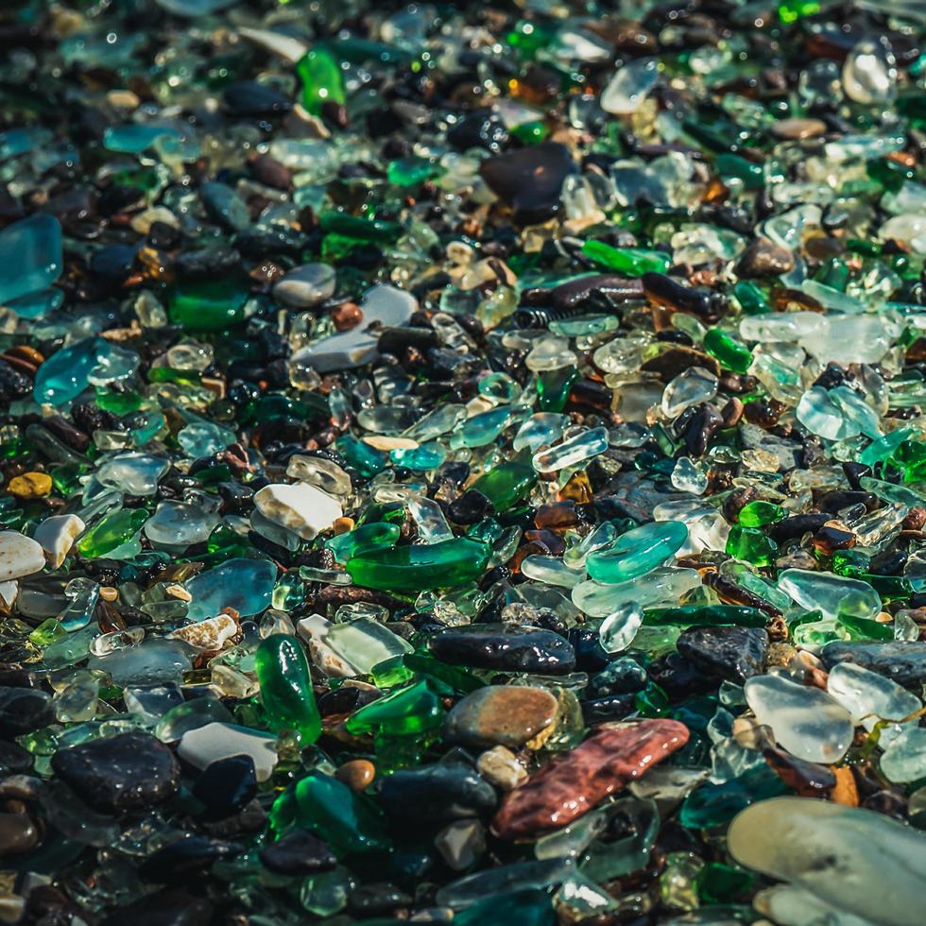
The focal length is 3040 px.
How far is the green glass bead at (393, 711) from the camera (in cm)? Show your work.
Endpoints: (349, 732), (438, 695)
Actual size ~ 2.2 cm
Size in the image = sqrt((438 - 349)**2 + (732 - 695)**2) = 96 px
Depth = focal length * actual size / size in the image = 3040 * 2.2 / 96 = 69.7 cm
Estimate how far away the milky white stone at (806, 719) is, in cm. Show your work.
Endpoints: (748, 680), (847, 752)
Actual size ~ 2.8 cm
Size in the image = sqrt((847 - 748)**2 + (752 - 680)**2) = 122 px
Depth = focal length * actual size / size in the image = 3040 * 2.8 / 122 = 69.8 cm
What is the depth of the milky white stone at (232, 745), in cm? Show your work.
Endpoints: (179, 740), (278, 758)
Actual size ~ 2.3 cm
Size in the image = sqrt((278 - 179)**2 + (758 - 740)**2) = 101 px
Depth = focal length * actual size / size in the image = 3040 * 2.3 / 101 = 69.2 cm
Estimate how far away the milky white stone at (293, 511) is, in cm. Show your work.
Endpoints: (260, 489), (332, 526)
Actual size ~ 2.0 cm
Size in the image = sqrt((332 - 260)**2 + (526 - 489)**2) = 81 px
Depth = focal length * actual size / size in the image = 3040 * 2.0 / 81 = 75.1 cm
